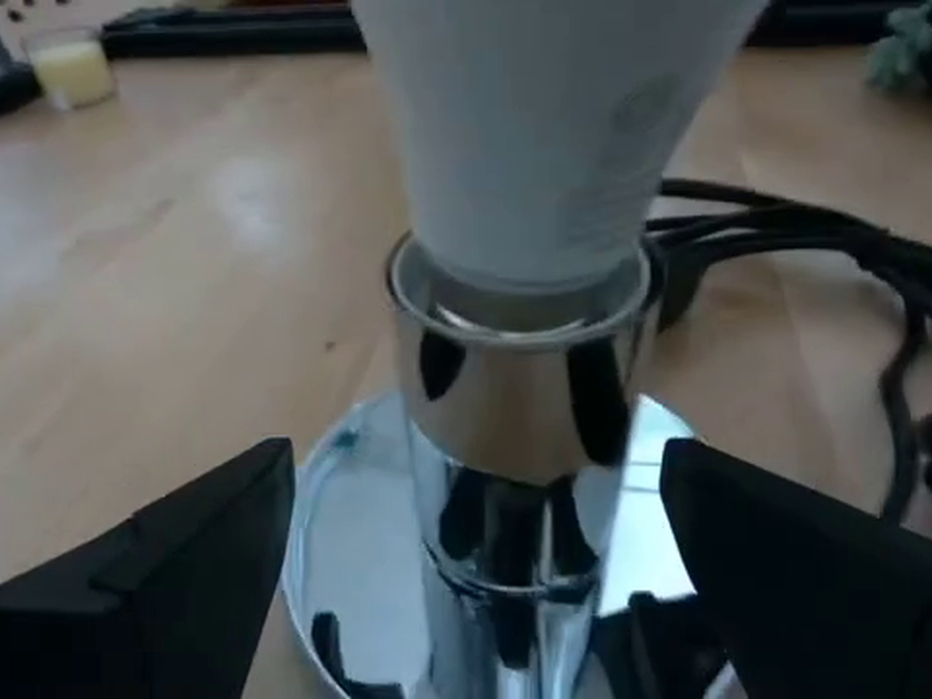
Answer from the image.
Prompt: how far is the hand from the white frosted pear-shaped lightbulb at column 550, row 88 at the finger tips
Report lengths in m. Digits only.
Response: 0.068

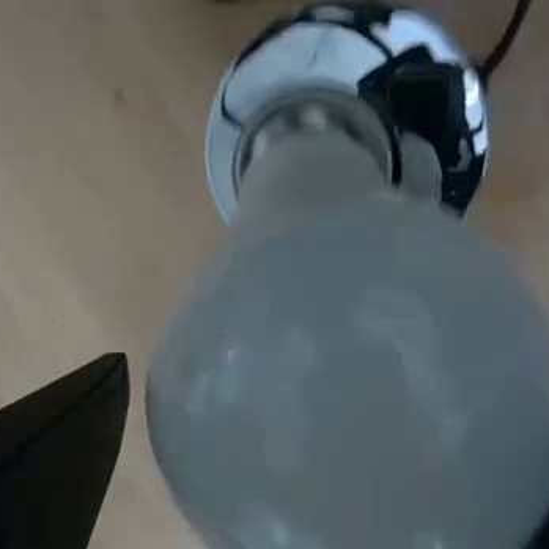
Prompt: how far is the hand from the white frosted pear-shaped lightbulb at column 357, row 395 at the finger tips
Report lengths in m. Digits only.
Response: 0.051

